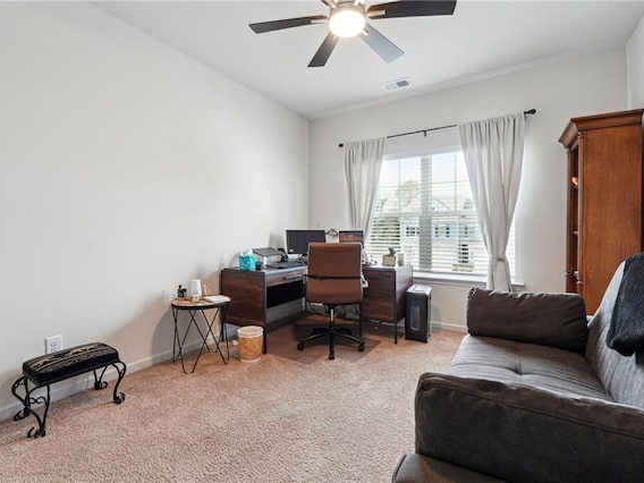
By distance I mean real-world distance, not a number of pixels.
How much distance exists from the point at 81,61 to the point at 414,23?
253cm

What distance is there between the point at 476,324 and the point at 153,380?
238 centimetres

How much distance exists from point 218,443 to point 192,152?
2.49 metres

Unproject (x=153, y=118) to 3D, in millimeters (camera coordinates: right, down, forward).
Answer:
(-1460, -1064, 2820)

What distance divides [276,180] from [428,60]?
2.13 metres

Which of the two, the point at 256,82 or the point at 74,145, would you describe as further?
the point at 256,82

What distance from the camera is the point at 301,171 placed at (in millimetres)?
4752

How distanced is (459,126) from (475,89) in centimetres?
42

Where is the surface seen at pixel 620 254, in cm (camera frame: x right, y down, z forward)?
(209, 9, 245)

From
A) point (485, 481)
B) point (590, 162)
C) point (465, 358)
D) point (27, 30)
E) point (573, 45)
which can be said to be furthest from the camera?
point (573, 45)

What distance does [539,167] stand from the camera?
345 cm

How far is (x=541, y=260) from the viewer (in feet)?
11.4

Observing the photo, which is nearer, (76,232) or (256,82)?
(76,232)

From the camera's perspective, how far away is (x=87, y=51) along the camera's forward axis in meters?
2.37

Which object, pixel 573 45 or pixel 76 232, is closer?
pixel 76 232

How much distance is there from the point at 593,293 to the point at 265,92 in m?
3.69

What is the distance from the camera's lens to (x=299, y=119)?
4732 millimetres

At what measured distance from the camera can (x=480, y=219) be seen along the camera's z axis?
367 cm

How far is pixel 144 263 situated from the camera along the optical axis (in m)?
2.77

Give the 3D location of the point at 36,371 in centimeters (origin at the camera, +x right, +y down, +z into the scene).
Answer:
(-164, 74, 184)

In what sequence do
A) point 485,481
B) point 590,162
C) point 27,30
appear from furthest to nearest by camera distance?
point 590,162 > point 27,30 > point 485,481

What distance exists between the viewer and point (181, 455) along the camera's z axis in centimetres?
168

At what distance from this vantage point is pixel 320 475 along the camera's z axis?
61.6 inches
